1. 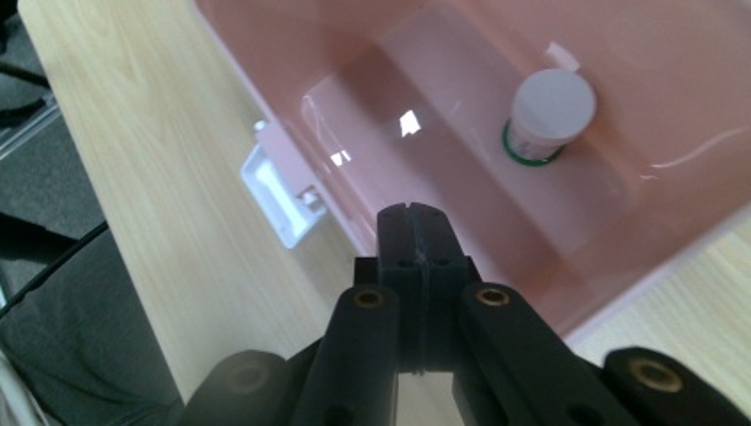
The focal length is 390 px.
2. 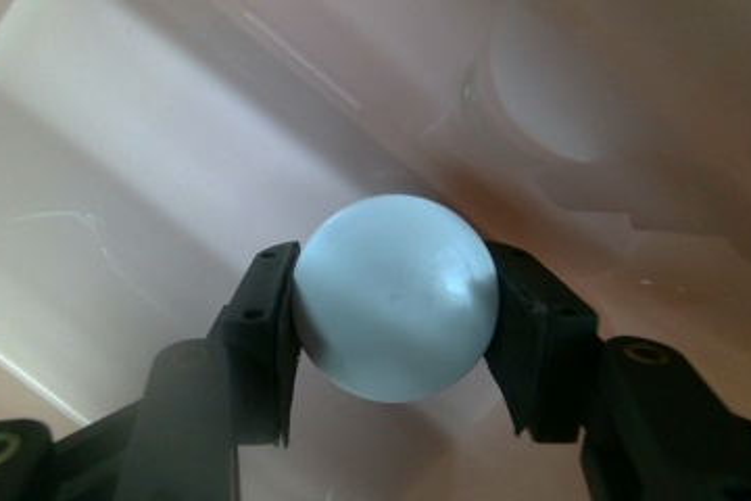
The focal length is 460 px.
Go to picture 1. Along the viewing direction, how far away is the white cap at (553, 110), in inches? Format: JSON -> {"result_in": 7.9}
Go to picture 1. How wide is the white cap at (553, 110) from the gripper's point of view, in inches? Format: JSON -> {"result_in": 1.5}
